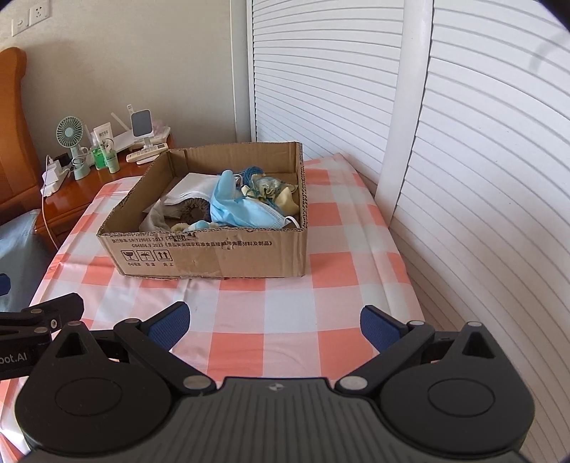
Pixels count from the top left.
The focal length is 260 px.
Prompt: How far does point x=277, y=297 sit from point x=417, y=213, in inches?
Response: roughly 10.1 in

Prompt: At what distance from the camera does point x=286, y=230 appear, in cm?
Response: Somewhere near 26.4 cm.

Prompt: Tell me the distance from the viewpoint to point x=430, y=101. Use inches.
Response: Looks like 11.0 in.

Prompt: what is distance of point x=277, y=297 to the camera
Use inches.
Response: About 11.9 in from the camera.

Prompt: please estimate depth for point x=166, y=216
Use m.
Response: Maybe 0.372 m.

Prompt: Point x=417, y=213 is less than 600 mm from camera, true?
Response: yep

